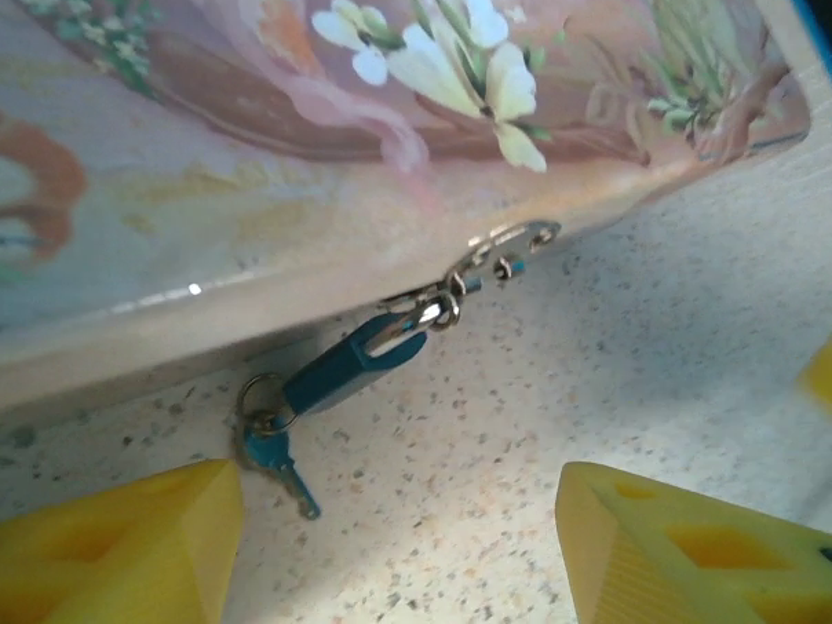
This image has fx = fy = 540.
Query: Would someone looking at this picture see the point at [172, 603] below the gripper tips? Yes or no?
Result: Yes
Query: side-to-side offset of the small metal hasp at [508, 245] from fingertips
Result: 1.5 cm right
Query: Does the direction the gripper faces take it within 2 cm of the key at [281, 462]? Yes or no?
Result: No
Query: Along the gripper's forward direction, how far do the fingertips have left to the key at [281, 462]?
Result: 2.8 cm
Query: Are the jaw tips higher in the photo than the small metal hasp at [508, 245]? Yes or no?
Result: No
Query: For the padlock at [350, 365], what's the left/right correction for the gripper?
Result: 0.9 cm left
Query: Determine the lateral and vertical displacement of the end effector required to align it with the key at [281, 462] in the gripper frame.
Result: 2.8 cm left / 2.2 cm down
